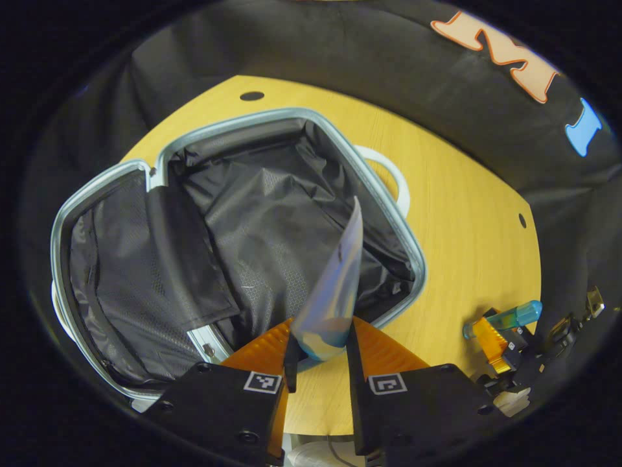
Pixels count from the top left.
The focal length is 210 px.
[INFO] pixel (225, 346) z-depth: 12.9 centimeters.
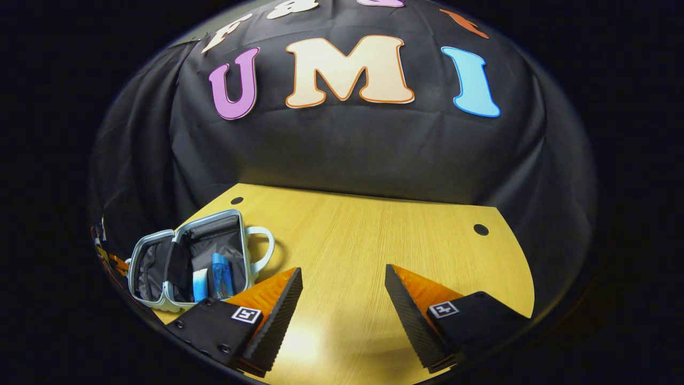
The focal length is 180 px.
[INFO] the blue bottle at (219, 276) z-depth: 26.6 centimeters.
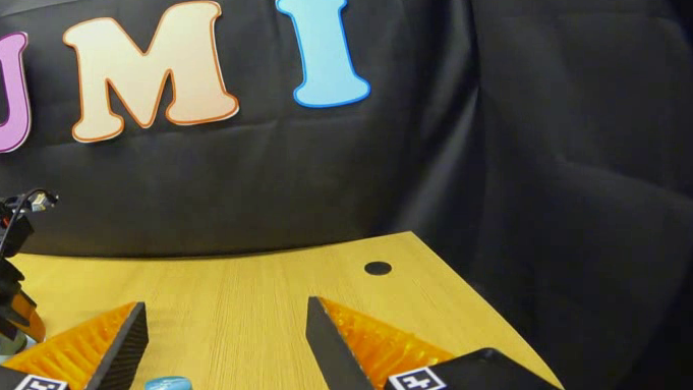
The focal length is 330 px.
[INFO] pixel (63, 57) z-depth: 42.1 centimeters.
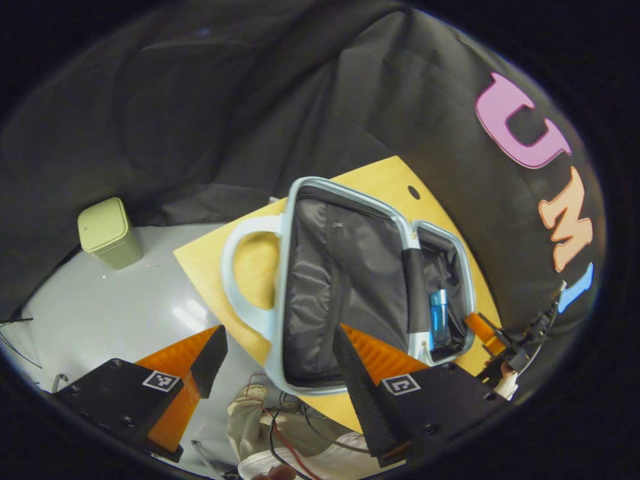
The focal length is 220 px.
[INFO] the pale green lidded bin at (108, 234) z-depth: 44.8 centimeters.
